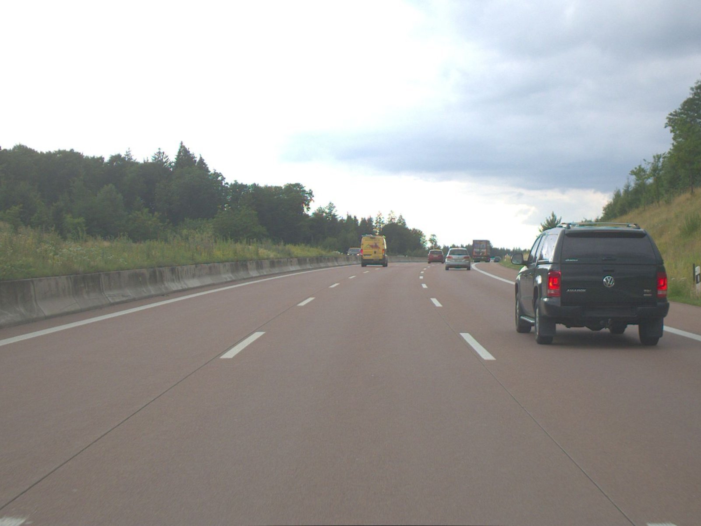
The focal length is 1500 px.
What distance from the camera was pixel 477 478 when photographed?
9.77 meters

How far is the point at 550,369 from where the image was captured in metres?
18.4

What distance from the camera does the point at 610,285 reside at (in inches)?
809

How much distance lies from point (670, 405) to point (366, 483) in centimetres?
557

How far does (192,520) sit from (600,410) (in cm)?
645

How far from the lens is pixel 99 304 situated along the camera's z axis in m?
34.1

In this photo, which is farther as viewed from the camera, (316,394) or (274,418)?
(316,394)

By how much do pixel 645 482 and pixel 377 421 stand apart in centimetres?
359

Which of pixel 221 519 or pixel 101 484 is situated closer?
pixel 221 519

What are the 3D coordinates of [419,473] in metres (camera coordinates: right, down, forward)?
(0.46, 1.39, 10.01)

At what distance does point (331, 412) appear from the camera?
13.6 meters

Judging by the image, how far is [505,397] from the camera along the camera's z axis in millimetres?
14892

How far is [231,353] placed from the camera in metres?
20.4

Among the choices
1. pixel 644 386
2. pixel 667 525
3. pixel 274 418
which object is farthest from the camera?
pixel 644 386

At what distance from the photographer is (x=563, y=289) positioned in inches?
805

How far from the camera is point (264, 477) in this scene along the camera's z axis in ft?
32.4

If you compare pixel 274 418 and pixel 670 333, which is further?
pixel 670 333

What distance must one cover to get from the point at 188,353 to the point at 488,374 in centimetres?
470

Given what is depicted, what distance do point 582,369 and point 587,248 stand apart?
2.91 meters

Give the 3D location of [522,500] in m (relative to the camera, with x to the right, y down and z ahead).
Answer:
(1.02, 1.40, 8.90)

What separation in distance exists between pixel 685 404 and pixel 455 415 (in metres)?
2.50

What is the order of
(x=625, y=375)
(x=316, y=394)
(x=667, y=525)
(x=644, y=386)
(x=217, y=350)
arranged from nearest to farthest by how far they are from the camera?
(x=667, y=525)
(x=316, y=394)
(x=644, y=386)
(x=625, y=375)
(x=217, y=350)

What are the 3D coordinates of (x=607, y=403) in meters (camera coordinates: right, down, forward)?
(2.46, 1.34, 14.35)
